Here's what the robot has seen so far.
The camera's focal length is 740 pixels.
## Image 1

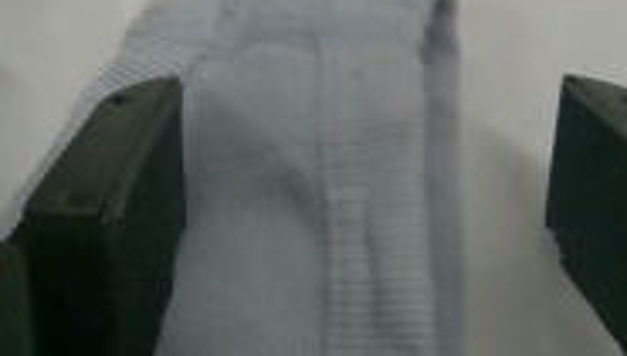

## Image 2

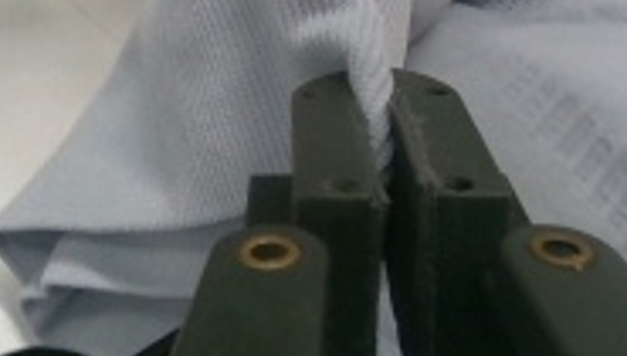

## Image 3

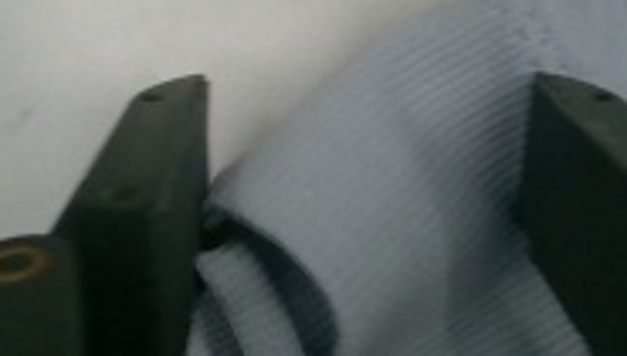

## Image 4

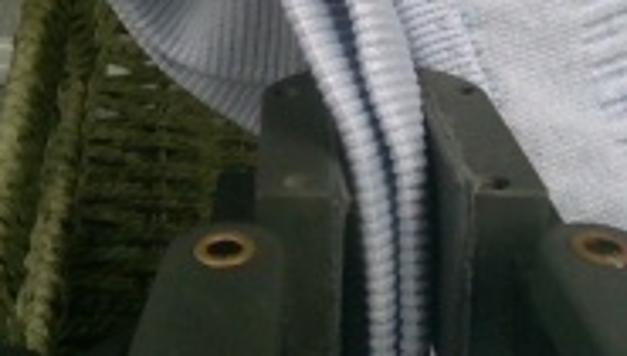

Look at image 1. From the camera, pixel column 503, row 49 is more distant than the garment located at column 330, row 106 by 0.027 metres.
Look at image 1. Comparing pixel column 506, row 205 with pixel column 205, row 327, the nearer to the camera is pixel column 205, row 327.
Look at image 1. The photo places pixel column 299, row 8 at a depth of 0.107 metres.
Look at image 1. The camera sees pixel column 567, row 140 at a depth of 0.090 metres.
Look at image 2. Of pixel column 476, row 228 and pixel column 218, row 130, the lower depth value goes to pixel column 476, row 228.
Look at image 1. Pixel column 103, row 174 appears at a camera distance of 0.072 metres.
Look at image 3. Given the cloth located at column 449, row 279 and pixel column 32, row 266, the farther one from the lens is the cloth located at column 449, row 279.
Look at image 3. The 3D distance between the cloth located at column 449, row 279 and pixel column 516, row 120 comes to 0.022 metres.
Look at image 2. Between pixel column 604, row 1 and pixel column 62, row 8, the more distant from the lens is pixel column 62, row 8.
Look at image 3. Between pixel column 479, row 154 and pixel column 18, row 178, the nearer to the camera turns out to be pixel column 479, row 154.
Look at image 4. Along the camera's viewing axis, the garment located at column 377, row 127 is 0.087 metres out.
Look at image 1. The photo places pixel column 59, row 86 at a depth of 0.132 metres.
